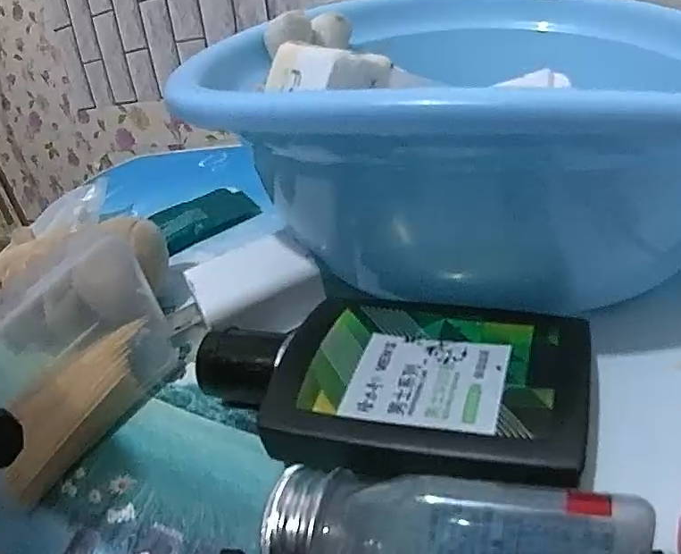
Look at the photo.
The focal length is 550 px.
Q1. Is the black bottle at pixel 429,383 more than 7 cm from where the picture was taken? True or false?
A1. True.

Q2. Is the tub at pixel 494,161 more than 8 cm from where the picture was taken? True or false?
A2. True.

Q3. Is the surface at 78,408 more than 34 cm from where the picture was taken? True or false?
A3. False.

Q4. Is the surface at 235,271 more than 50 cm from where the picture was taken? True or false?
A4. False.

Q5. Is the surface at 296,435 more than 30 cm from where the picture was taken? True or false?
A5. False.

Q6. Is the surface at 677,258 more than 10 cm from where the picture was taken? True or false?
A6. True.

